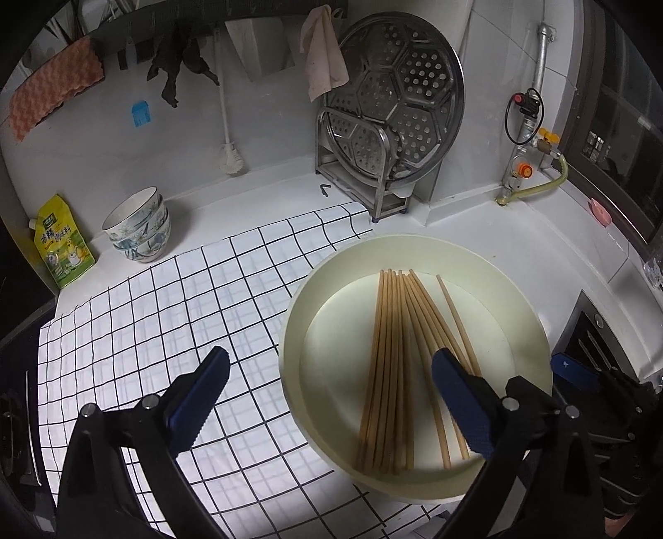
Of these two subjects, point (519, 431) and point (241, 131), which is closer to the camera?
point (519, 431)

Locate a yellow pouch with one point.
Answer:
[62,245]

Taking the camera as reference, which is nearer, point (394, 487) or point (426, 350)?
point (394, 487)

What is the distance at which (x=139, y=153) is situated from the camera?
32.2cm

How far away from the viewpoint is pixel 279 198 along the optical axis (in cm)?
48.5

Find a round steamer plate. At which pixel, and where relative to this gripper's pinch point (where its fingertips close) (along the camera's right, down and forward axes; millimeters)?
[398,104], offset (100, -292, 171)

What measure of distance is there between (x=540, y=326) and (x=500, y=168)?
45.4 cm

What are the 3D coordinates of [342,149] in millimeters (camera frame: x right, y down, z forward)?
(23, -248, 446)

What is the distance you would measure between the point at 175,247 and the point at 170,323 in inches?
6.31

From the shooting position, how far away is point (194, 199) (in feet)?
1.464

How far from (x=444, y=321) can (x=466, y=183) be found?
1.083 ft

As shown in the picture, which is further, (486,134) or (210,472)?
(486,134)

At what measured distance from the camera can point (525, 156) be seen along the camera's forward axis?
0.403 m

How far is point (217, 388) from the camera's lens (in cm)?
8.6

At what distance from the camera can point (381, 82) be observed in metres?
0.303

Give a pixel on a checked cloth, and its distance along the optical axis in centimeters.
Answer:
[166, 299], 31.6 centimeters

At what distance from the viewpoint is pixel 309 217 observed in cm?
39.6

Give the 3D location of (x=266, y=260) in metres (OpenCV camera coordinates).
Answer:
(-0.096, -0.027, 0.371)

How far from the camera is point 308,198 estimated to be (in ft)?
1.597

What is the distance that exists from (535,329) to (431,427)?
16.8cm

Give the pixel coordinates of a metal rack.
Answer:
[352, 166]
